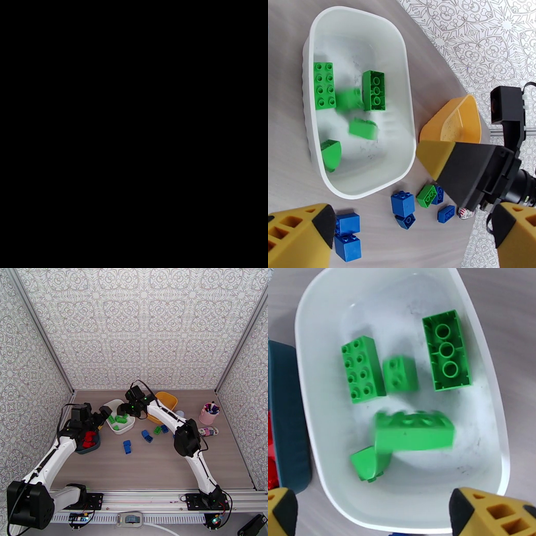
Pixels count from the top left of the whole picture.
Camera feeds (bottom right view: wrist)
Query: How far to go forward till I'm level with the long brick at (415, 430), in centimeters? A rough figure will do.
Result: 7 centimetres.
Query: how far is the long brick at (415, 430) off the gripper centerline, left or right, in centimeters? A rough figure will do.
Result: Right 3 centimetres.
